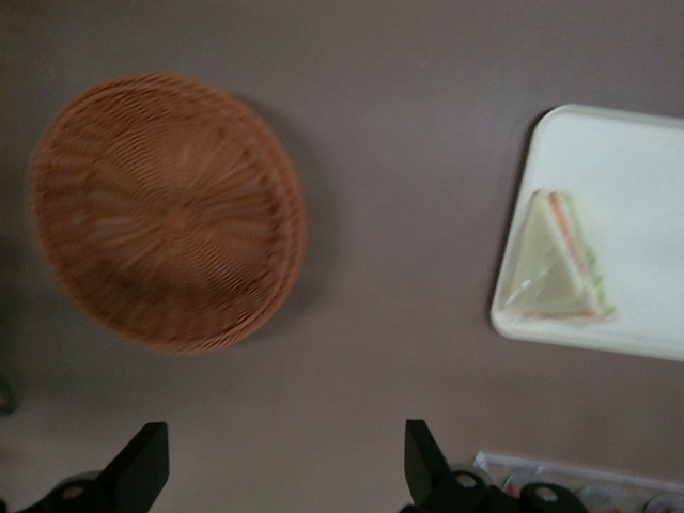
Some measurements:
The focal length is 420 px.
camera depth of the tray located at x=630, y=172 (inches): 18.1
